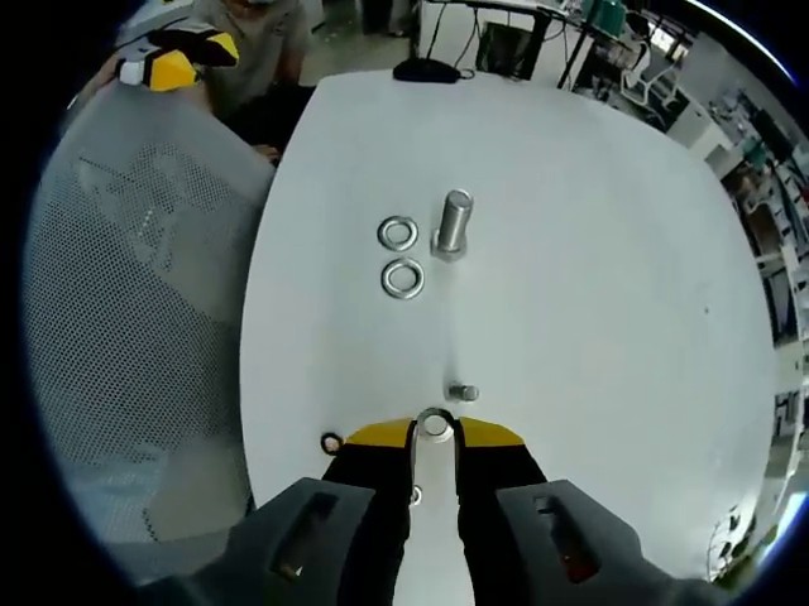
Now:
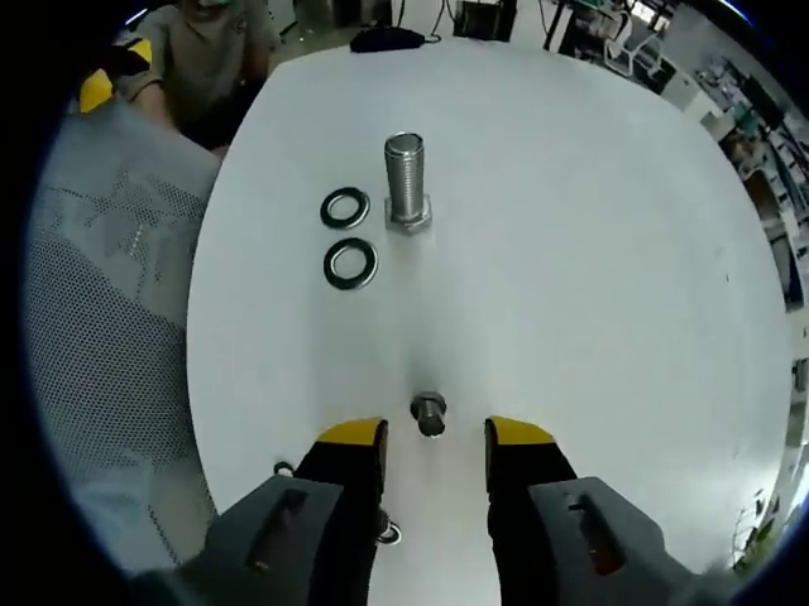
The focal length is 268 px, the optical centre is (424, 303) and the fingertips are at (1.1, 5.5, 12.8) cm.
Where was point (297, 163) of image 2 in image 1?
[352, 184]
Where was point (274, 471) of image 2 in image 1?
[320, 443]
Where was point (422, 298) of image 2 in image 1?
[456, 311]
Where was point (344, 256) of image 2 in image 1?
[397, 273]
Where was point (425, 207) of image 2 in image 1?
[463, 241]
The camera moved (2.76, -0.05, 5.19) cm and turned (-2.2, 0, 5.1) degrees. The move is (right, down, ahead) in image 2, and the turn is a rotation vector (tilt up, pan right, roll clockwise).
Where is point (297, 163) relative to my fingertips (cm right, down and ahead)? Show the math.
In image 1: (352, 184)
Lens distortion: too large to triangulate
Estimated depth ≈ 19.4 cm
Right of the camera ≈ -11.2 cm
Down from the camera ≈ -12.4 cm
Offset = (right, down, depth) - fingertips = (-11.2, -12.4, 19.4) - (1.1, 5.5, 12.8) = (-12.3, -17.9, 6.6) cm
Between the fingers? no
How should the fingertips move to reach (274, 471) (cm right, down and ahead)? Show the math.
In image 1: (320, 443)
Lens distortion: too large to triangulate
Estimated depth ≈ 13.1 cm
Right of the camera ≈ -10.0 cm
Down from the camera ≈ 11.2 cm
Offset = (right, down, depth) - fingertips = (-10.0, 11.2, 13.1) - (1.1, 5.5, 12.8) = (-11.1, 5.7, 0.3) cm
Between the fingers? no
